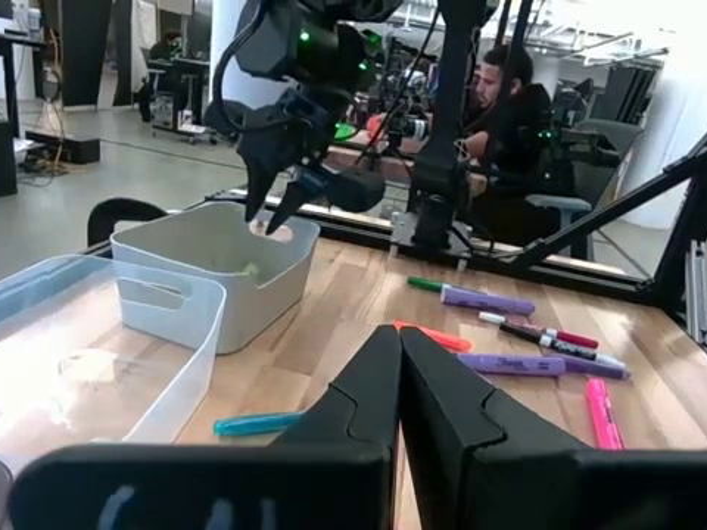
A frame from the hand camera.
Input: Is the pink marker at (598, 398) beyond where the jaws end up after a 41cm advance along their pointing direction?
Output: Nope.
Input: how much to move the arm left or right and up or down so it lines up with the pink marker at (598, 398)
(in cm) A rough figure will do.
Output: right 20, then down 20
